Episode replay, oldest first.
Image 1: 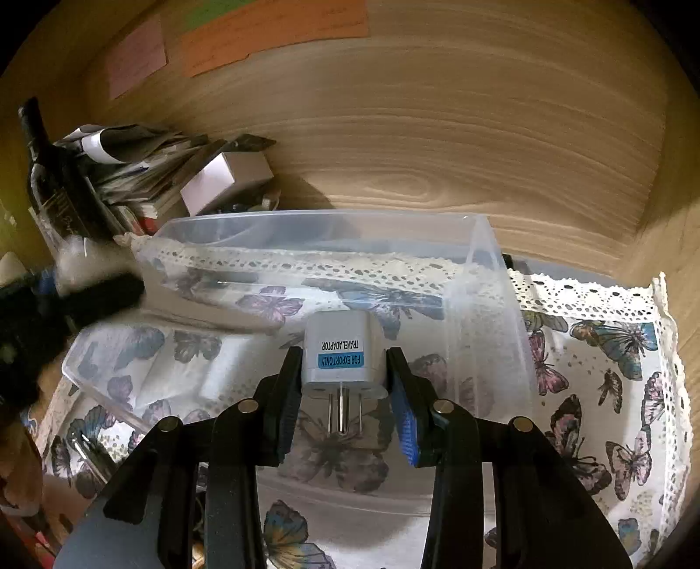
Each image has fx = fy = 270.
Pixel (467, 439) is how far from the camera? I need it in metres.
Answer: about 0.060 meters
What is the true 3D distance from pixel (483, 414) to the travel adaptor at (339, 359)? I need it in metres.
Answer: about 0.113 meters
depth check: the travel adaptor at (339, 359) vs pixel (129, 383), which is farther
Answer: pixel (129, 383)
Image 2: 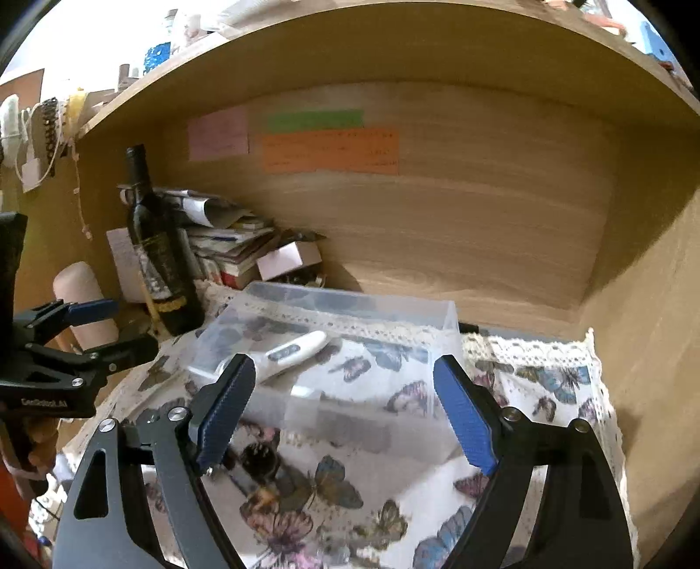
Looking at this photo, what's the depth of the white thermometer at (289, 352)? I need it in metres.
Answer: about 0.302 meters
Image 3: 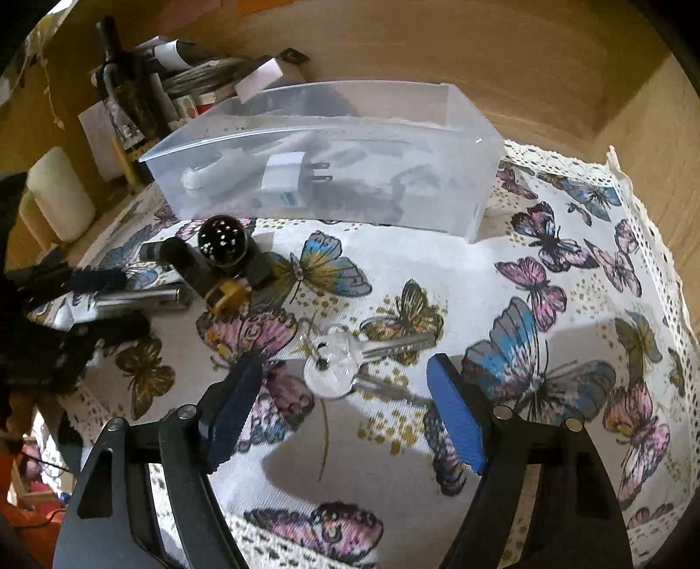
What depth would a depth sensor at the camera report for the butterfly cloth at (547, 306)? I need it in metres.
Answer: about 0.130 meters
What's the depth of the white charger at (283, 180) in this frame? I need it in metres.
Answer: about 0.161 meters
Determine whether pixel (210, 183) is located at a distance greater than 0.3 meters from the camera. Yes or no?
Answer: no
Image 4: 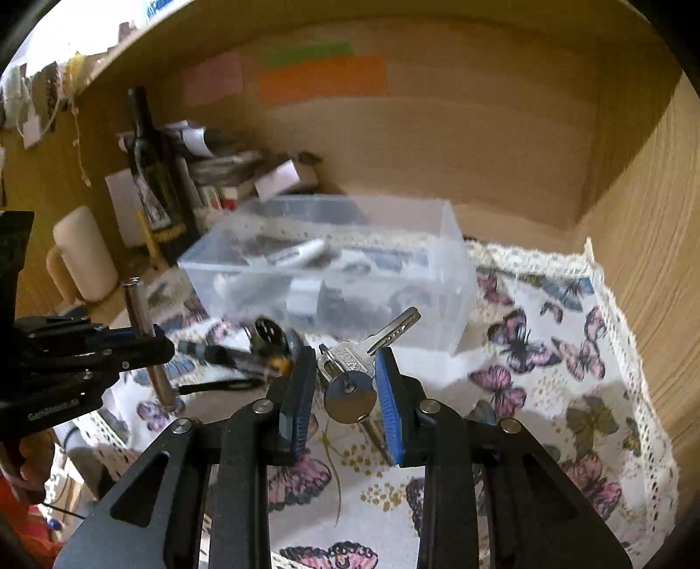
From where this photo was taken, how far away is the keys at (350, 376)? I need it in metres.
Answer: about 0.119 meters
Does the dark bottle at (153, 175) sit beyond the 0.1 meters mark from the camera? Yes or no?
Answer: yes
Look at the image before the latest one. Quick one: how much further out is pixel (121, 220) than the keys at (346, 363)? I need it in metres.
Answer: about 0.115 meters
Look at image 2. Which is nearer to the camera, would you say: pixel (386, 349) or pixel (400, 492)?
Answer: pixel (400, 492)
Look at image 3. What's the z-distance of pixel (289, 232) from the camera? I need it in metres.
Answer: about 0.181 meters
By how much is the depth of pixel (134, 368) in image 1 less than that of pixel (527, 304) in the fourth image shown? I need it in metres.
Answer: 0.072 meters
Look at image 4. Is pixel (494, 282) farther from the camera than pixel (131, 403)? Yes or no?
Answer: yes
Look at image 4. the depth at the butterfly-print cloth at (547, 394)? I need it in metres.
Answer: about 0.167 meters
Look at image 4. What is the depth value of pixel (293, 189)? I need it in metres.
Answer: about 0.367 meters
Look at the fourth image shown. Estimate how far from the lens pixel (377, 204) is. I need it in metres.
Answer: about 0.308 meters
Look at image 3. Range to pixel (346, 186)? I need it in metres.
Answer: about 0.158 meters
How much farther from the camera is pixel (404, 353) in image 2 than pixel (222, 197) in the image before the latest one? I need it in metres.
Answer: 0.145 meters
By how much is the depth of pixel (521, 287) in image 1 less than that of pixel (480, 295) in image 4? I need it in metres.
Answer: 0.075 meters
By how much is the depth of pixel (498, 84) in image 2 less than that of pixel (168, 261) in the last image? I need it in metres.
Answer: 0.159 meters
